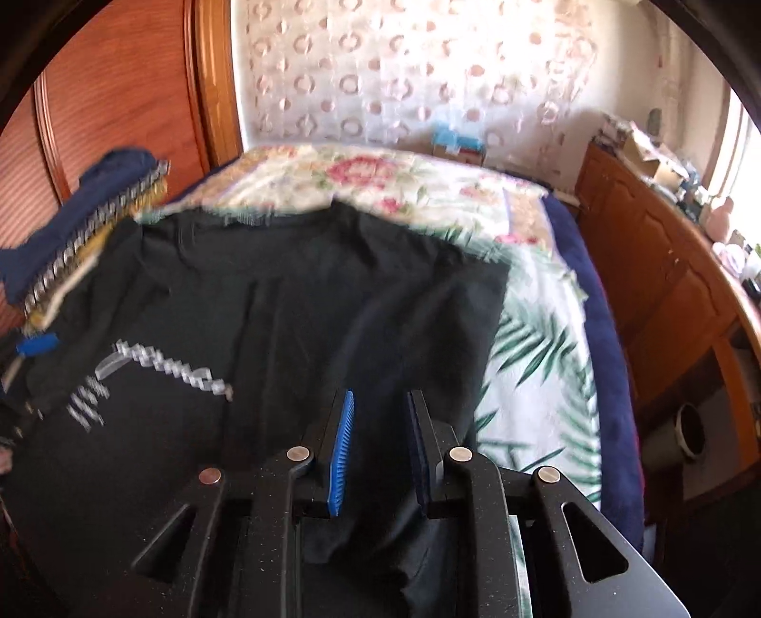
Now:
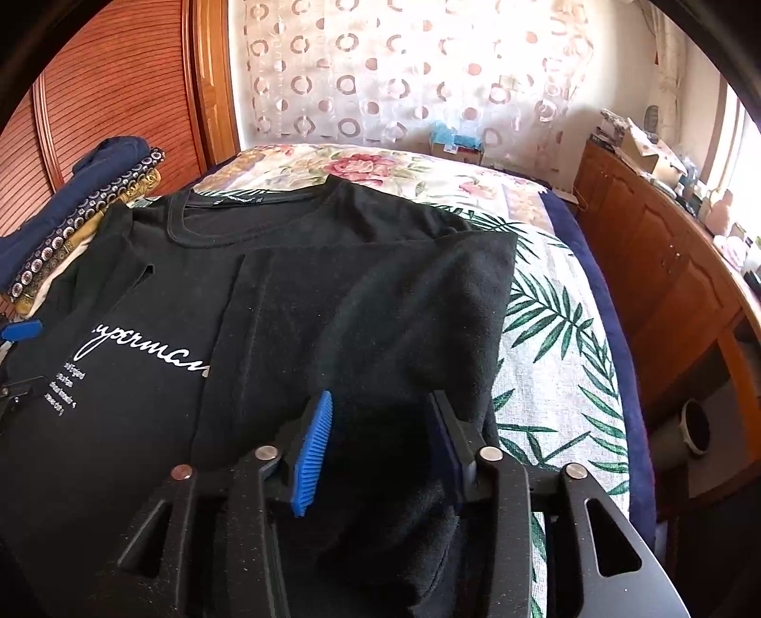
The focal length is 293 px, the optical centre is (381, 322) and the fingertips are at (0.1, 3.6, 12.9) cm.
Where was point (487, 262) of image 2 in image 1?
[479, 293]
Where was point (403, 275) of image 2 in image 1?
[403, 304]
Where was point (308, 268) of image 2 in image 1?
[317, 296]
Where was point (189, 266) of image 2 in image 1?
[204, 289]
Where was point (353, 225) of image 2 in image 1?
[356, 249]
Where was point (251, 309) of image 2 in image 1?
[267, 334]
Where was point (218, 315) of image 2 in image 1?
[235, 339]
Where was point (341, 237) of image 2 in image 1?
[346, 261]
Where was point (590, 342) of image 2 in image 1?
[571, 366]
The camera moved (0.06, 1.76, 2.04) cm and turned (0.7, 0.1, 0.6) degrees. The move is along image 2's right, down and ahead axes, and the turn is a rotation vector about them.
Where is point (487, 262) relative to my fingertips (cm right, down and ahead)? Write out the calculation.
Match in image 1: (479, 293)
Lens distortion: small
Corrected for the turn = (479, 293) rotated by (-0.7, -0.1, -0.6) degrees = (478, 296)
Shift in y = 296 - 262 = 34 px
Pixels from centre = 296 - 322 = -26 px
Depth = (focal length × move down - pixels from centre × move ahead) / shift = (293 × 1.76 - (-26) × 2.04) / 34 = (515.68 - (-53.04)) / 34 = 568.72 / 34 = 16.7 cm
Right of the camera ≈ 6.5 cm
Down from the camera ≈ -3.7 cm
Offset = (right, down, depth) - fingertips = (6.5, -3.7, 16.7) - (0.1, 3.6, 12.9) = (6.4, -7.3, 3.8) cm
Would closing now pinch that exact spot? no
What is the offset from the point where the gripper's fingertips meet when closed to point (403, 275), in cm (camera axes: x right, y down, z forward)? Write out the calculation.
Match in image 1: (403, 304)
Lens distortion: small
Corrected for the turn = (403, 304) rotated by (-0.7, -0.1, -0.6) degrees = (402, 307)
Shift in y = 307 - 275 = 32 px
Pixels from centre = 307 - 322 = -15 px
Depth = (focal length × move down - pixels from centre × move ahead) / shift = (293 × 1.76 - (-15) × 2.04) / 32 = (515.68 - (-30.6)) / 32 = 546.28 / 32 = 17.1 cm
Right of the camera = (x - centre x) × depth / focal length = (403 - 381) × 17.1 / 293 = 1.3 cm
Down from the camera = (y - centre y) × depth / focal length = (275 - 322) × 17.1 / 293 = -2.7 cm
Offset = (right, down, depth) - fingertips = (1.3, -2.7, 17.1) - (0.1, 3.6, 12.9) = (1.2, -6.3, 4.2) cm
Would closing now pinch that exact spot? no
